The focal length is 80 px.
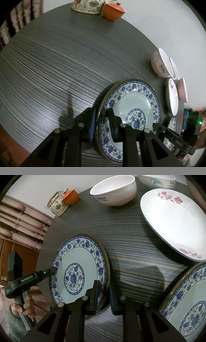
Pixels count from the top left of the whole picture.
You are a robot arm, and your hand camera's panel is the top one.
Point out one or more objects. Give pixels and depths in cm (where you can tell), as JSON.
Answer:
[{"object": "pink bowl", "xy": [182, 92]}, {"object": "dark striped round table", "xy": [58, 64], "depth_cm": 11.2}]

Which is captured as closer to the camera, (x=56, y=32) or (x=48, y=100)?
(x=48, y=100)

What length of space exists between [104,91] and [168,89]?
0.254 metres

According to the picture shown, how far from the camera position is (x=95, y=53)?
0.147 metres

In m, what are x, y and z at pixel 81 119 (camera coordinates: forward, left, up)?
(0.107, 0.030, -0.045)

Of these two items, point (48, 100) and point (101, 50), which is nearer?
point (48, 100)

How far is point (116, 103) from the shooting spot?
0.128m

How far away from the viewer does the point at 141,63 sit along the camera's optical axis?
0.683 ft

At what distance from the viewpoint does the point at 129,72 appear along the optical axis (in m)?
0.172

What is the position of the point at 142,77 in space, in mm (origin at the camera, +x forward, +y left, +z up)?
(189, -107, 31)

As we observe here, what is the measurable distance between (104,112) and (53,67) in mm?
107

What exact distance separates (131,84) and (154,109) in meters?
0.098

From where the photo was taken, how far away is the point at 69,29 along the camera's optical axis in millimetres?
140

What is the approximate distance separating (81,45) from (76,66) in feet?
0.179

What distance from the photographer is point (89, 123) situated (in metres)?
0.078

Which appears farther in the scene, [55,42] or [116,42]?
[116,42]

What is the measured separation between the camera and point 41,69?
0.319ft

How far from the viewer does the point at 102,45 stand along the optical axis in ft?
0.529
